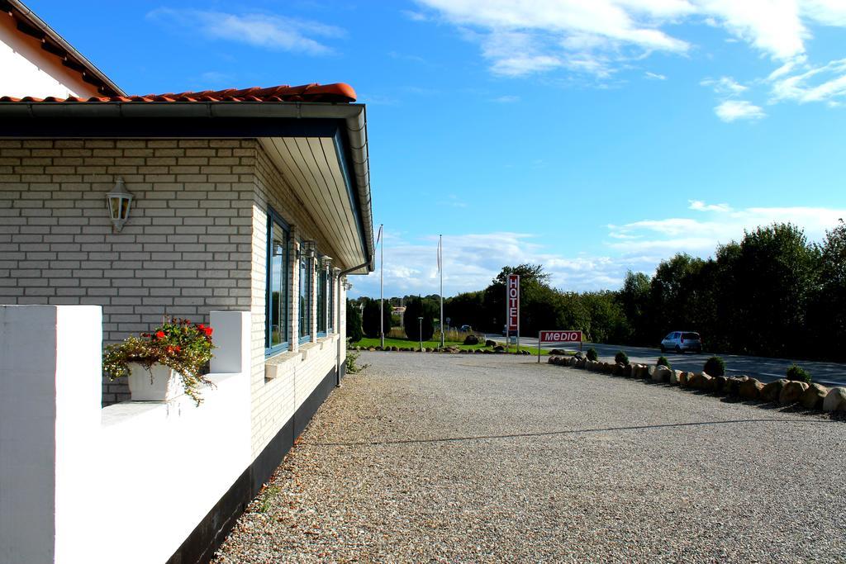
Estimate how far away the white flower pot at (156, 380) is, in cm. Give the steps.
Edge pixels: (128, 383), (183, 383)
Real size ≈ 30.7 cm
Size in pixels = 183 − 128 = 55 px
Focal length ≈ 650 px
Distance from the camera = focal length × real size / size in pixels = 650 × 30.7 / 55 = 362.8 cm
